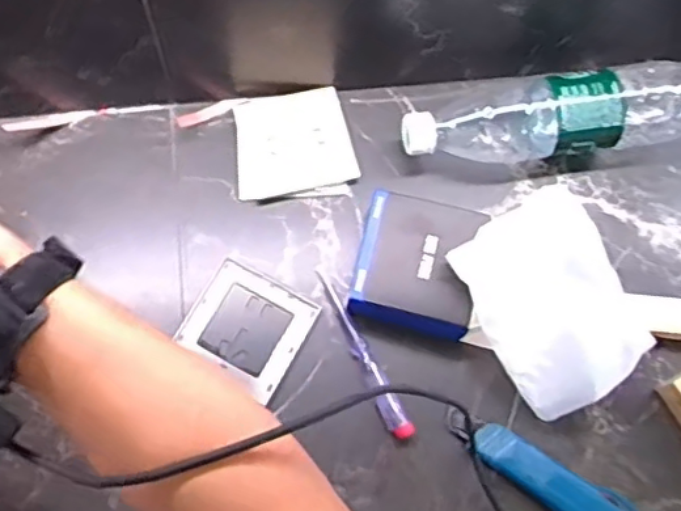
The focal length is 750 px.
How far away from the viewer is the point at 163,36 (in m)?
0.54

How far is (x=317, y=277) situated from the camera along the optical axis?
0.58m

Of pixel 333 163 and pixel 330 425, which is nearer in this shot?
pixel 330 425

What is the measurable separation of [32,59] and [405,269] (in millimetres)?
315

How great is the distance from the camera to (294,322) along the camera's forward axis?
22.44 inches

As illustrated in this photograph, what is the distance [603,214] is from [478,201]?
100mm

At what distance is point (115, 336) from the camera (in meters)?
0.35

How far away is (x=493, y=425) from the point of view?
55.5 cm

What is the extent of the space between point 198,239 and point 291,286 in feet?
0.28

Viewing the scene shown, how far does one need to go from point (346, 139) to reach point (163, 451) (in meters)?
0.34

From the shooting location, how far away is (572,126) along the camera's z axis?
0.58 m

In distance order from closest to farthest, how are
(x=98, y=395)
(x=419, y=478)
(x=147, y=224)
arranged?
1. (x=98, y=395)
2. (x=419, y=478)
3. (x=147, y=224)

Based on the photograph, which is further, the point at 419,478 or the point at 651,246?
the point at 651,246

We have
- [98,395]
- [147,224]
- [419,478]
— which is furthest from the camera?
[147,224]

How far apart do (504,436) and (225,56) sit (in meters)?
0.36

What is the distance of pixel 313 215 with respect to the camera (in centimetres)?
60.3

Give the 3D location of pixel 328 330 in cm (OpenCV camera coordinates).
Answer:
(-1.0, 5.7, 57.0)

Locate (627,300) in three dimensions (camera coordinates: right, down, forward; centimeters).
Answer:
(21.3, 3.4, 56.6)

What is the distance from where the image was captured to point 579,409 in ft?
1.76

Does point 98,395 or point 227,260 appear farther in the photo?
point 227,260

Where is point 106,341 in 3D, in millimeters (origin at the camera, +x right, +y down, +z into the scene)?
(-111, 41, 351)

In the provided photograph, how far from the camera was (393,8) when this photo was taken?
545mm

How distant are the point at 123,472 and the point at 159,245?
278 mm
